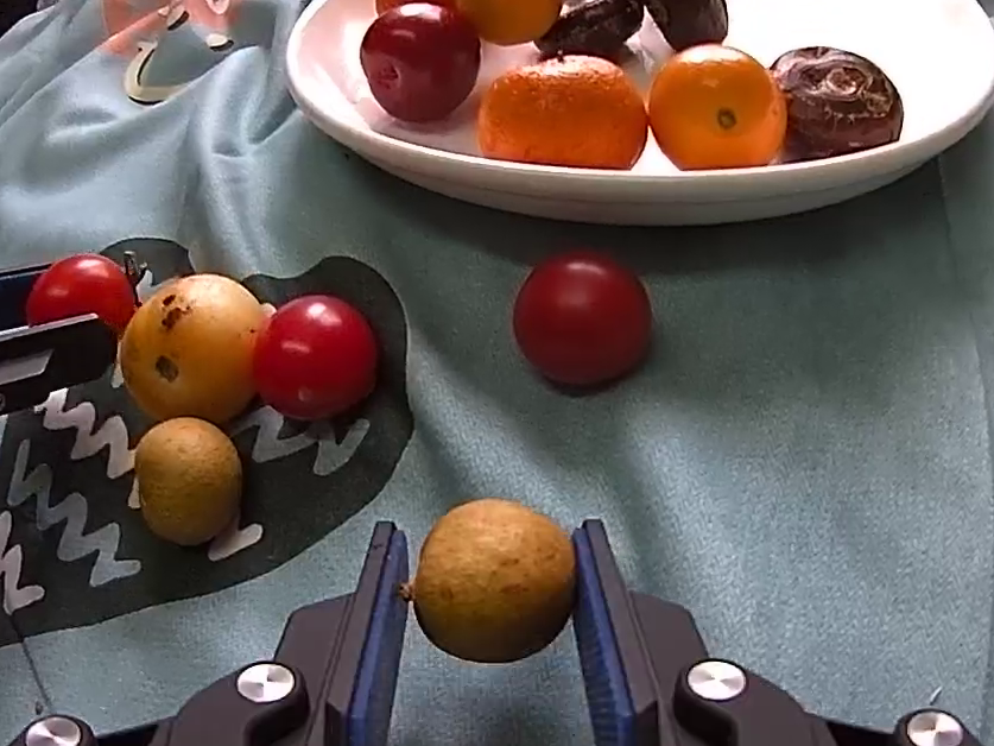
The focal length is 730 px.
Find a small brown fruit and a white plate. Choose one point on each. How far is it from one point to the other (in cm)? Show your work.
Small brown fruit: at (493, 582), depth ≈ 10.4 cm
White plate: at (922, 153), depth ≈ 15.3 cm
Gap in the image plane ≈ 13.5 cm
Depth gap = 15.3 − 10.4 = 4.9 cm
Straight-line distance = √(gap in the image plane² + depth gap²) = √(13.5² + 4.9²) = 14.4 cm
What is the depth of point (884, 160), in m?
0.150
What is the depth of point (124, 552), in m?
0.157
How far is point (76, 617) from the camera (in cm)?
14.6
